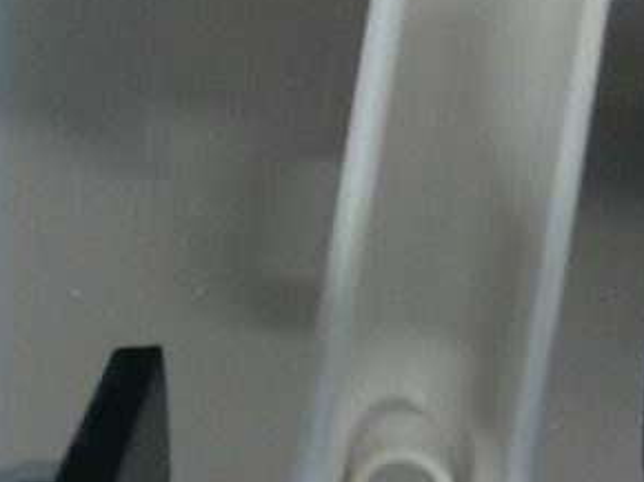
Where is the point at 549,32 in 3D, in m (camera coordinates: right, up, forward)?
(0.030, 0.028, 0.136)

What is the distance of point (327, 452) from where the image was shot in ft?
0.469

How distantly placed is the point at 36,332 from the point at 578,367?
0.117 meters

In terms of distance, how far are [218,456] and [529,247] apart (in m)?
0.111

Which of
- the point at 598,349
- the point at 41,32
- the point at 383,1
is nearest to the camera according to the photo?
the point at 383,1

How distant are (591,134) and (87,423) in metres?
0.120

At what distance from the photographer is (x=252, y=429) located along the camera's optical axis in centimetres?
23.7

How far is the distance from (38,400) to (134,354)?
9.9 centimetres

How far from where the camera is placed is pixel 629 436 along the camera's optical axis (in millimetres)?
232

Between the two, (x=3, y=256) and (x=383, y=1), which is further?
(x=3, y=256)

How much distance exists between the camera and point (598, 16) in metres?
0.138

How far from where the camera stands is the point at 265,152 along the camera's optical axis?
21.1 cm

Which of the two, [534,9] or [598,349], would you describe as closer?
[534,9]

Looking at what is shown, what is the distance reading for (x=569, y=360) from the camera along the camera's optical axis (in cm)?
22.6

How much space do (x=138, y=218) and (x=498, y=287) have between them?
0.275ft

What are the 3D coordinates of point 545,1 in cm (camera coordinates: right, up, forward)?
(3.0, 3.2, 13.6)

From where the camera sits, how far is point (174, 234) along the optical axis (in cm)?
21.9

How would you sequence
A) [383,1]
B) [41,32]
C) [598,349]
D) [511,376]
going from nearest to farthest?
[383,1] → [511,376] → [41,32] → [598,349]

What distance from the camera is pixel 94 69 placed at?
0.206 metres

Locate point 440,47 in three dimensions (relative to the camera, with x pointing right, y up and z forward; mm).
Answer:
(16, 26, 137)

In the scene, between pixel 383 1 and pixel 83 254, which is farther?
pixel 83 254

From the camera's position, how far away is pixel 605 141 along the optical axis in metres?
0.206
